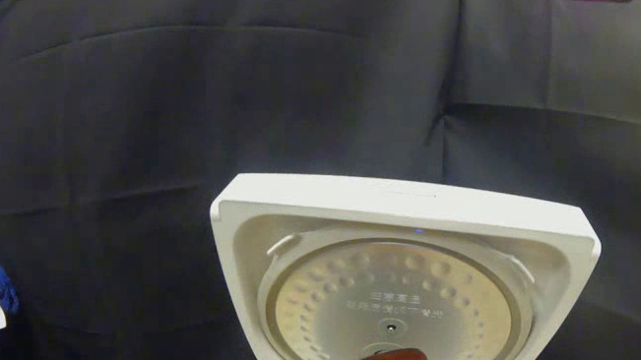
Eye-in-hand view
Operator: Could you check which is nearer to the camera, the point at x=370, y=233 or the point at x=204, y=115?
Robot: the point at x=370, y=233
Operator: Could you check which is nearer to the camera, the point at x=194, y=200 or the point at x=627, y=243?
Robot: the point at x=627, y=243
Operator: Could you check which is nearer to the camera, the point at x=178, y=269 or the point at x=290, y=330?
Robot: the point at x=290, y=330
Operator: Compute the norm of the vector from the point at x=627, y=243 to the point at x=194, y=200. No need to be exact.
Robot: 92 cm
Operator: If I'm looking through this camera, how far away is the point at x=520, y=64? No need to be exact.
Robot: 53 cm
